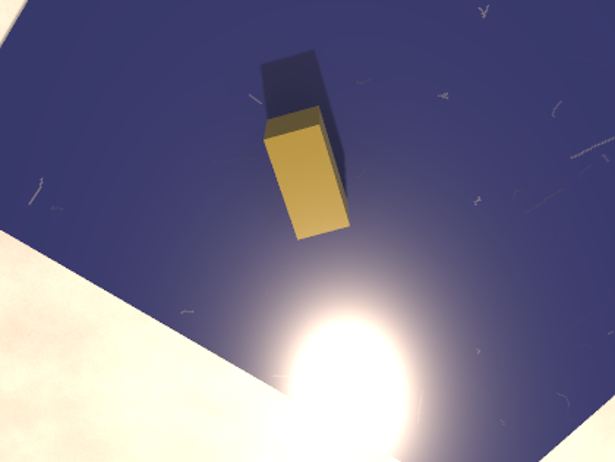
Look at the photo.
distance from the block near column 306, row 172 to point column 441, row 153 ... 66 mm
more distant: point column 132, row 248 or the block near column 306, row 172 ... point column 132, row 248
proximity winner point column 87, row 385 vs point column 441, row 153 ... point column 441, row 153
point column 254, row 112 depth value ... 312 mm
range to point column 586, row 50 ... 298 mm
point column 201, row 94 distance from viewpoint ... 309 mm
